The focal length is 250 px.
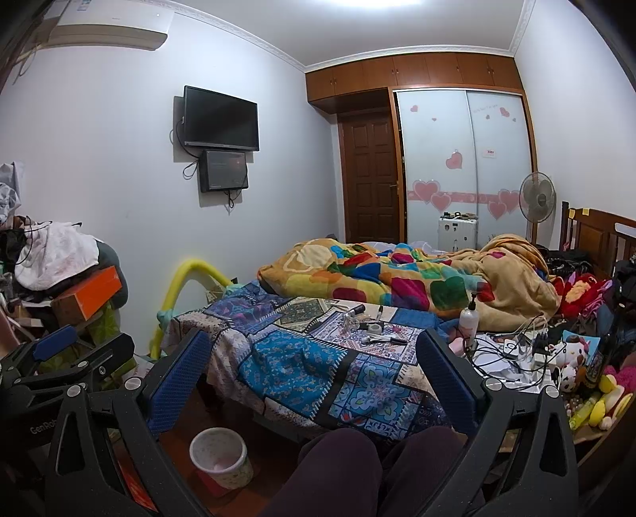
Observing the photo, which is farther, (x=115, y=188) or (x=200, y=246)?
(x=200, y=246)

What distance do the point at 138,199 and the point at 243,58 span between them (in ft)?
5.14

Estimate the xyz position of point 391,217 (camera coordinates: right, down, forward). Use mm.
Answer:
(1053, -595, 3045)

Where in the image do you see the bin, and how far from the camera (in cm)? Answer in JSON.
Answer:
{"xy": [221, 457], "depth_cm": 63.8}

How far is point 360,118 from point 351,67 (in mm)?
823

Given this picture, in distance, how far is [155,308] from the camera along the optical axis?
1.24 m

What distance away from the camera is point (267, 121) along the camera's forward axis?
197.0cm

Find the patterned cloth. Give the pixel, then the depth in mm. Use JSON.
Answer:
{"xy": [294, 358], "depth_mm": 624}

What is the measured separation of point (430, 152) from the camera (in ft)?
6.86

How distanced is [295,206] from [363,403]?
2219mm

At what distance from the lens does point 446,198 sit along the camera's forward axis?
7.009 feet

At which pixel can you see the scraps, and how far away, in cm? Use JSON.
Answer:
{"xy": [381, 338], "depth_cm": 64.3}

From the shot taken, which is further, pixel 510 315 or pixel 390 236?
pixel 390 236

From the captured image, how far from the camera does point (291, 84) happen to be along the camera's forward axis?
2191 mm

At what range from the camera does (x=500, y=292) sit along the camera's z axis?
2.369ft

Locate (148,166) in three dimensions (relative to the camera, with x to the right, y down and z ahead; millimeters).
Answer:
(-940, -566, 1118)

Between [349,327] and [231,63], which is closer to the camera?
[349,327]

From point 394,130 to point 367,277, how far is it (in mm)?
1966

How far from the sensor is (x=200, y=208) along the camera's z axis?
1.50 meters

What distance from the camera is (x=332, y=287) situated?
98.3 cm
